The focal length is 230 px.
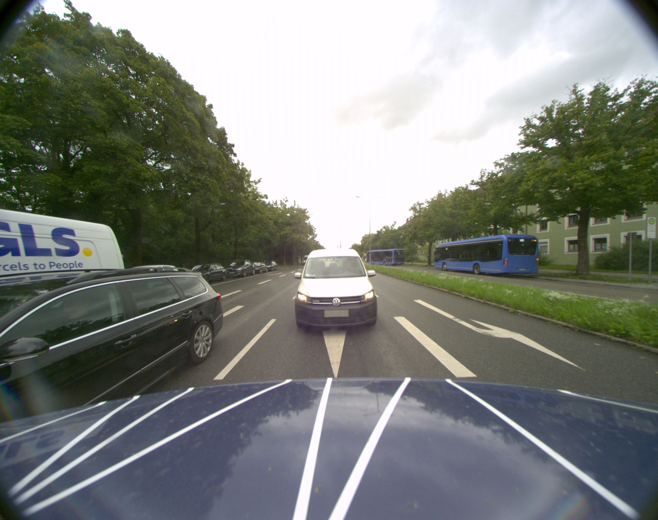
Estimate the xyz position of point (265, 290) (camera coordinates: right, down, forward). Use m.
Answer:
(-3.49, 1.51, 12.50)

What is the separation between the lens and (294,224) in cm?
4400

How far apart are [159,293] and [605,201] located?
20139 millimetres

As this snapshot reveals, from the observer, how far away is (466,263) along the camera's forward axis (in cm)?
2219

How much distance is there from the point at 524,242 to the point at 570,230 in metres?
17.4

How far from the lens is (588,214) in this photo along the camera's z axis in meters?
15.1

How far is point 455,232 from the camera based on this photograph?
28577 millimetres

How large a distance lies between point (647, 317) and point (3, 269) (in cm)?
1072

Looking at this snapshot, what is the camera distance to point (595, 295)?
949 cm

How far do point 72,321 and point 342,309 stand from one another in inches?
139

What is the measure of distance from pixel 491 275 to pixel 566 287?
809 centimetres

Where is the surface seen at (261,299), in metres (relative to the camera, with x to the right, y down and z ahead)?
(-2.87, 1.55, 9.67)

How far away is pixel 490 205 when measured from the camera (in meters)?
21.6

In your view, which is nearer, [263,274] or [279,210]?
[263,274]

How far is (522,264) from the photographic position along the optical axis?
55.6ft

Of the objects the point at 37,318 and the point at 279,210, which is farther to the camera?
the point at 279,210

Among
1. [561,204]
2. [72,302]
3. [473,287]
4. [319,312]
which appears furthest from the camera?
[561,204]

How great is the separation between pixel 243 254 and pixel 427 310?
125 ft

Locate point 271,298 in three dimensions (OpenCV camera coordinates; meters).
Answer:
(-2.48, 1.54, 9.80)

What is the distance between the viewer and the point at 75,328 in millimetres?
2323

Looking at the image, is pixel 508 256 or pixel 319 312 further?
pixel 508 256

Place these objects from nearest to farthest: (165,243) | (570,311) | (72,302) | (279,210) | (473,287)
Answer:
(72,302)
(570,311)
(473,287)
(165,243)
(279,210)

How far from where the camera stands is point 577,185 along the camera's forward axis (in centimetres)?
1217
